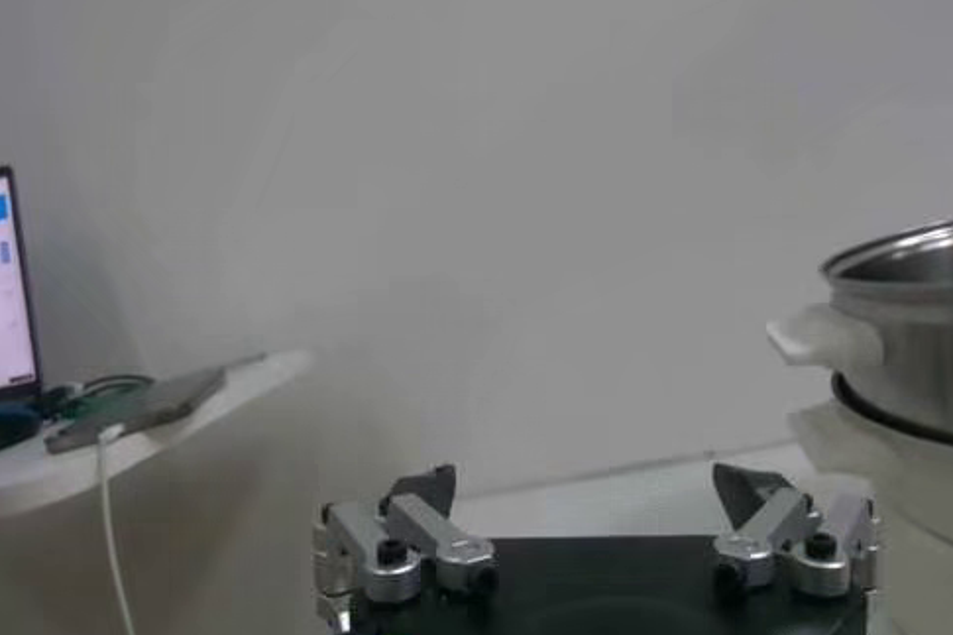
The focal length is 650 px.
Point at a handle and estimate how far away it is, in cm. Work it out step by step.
Pixel: (828, 339)
Endpoints: (771, 338), (881, 338)
Size in the image = 881 − 771 = 110 px
Physical size ≈ 5.5 cm
Depth = focal length × physical size ÷ size in the image = 650 × 5.5 ÷ 110 = 32.5 cm
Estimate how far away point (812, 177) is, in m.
0.646
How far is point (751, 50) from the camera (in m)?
0.632
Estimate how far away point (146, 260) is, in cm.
73.6
